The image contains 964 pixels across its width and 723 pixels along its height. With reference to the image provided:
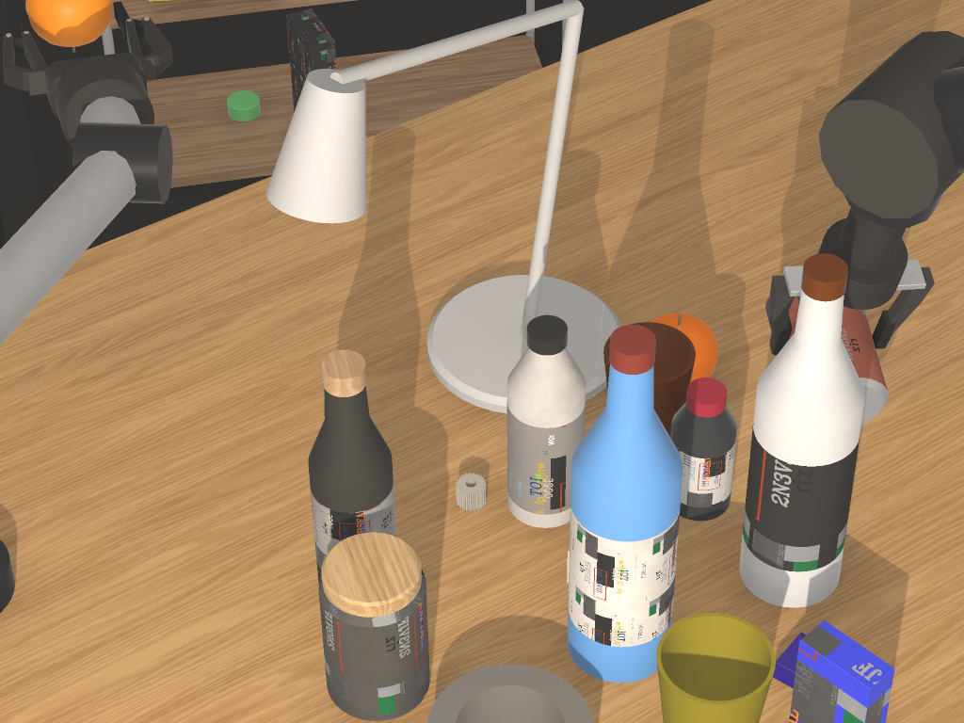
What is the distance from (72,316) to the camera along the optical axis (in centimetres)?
196.4

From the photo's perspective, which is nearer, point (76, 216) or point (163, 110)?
point (76, 216)

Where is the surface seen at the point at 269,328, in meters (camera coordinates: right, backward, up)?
(-0.181, -1.951, 0.028)

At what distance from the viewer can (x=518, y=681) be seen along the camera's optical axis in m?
1.603

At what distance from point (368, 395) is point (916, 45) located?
1.859 ft

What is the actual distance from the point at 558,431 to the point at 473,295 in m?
0.276

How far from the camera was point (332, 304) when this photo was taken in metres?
1.973

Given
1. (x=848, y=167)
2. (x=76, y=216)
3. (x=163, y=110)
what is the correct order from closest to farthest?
(x=848, y=167), (x=76, y=216), (x=163, y=110)

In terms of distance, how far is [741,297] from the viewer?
1.974 meters

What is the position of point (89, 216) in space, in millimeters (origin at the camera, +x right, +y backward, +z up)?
(-291, -1700, 108)

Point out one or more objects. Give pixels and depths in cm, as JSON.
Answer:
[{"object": "box", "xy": [839, 681], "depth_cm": 156.3}, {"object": "gear", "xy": [471, 491], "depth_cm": 178.0}]

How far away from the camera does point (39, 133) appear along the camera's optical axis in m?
3.442

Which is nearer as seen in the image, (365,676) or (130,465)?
(365,676)

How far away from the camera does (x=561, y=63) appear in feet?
5.814

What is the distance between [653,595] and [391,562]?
0.187 metres

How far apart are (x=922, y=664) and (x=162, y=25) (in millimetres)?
2272

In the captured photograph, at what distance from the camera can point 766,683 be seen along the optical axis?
1522 mm

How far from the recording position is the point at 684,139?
2140 mm
